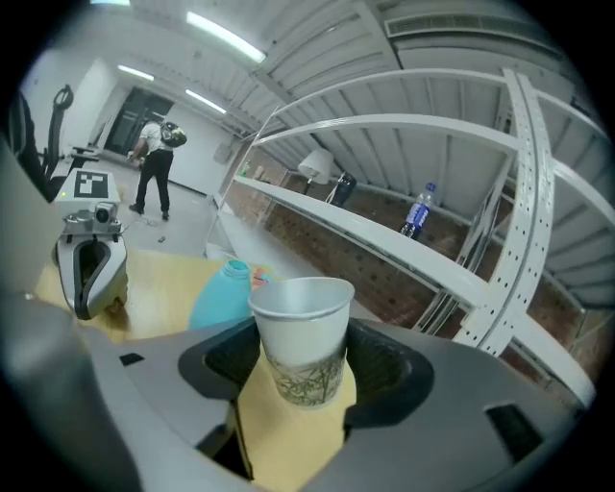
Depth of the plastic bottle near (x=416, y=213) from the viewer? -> About 37.0 centimetres
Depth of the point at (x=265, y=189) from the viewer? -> About 78.6 centimetres
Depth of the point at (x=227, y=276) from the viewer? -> About 12.9 centimetres
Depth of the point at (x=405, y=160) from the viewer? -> About 55.2 centimetres
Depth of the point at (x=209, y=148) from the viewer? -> About 400.0 centimetres
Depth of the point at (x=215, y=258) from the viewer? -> About 130.8 centimetres
